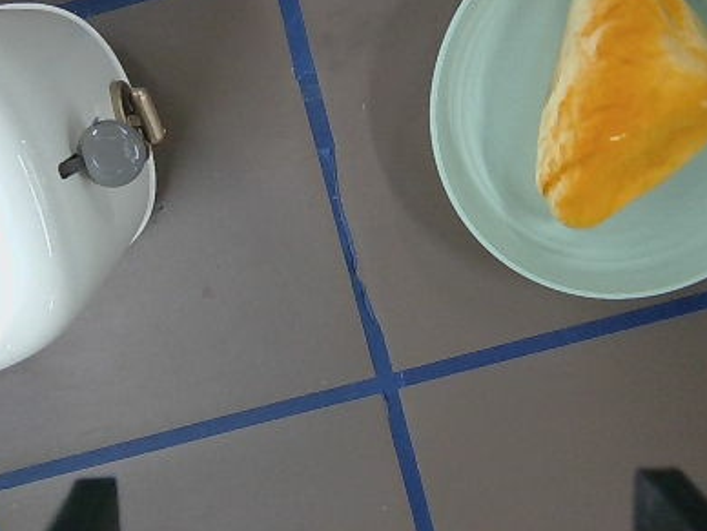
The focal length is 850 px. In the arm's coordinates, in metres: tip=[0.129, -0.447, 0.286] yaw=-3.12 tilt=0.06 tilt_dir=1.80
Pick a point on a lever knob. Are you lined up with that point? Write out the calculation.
Lever knob: at (108, 154)
Where the gripper would land: (325, 202)
Error right in the image ≈ -0.080 m
Error up in the image ≈ 0.046 m
Image right, in the arm's axes = (cos(yaw), sin(yaw)) = (cos(-3.12), sin(-3.12)) = (-1.000, -0.022)
Image up, in the arm's axes = (-sin(yaw), cos(yaw)) = (0.022, -1.000)
Move = error right × image right + error up × image up = -0.080 × (-1.000, -0.022) + 0.046 × (0.022, -1.000) = (0.081, -0.044) m
New position = tip + move = (0.129, -0.447) + (0.081, -0.044) = (0.210, -0.491) m
Distance to move = √(0.081² + (-0.044)²) = 0.092 m
Lined up (within 0.02 m)? 0.092 ≥ 0.02, so no
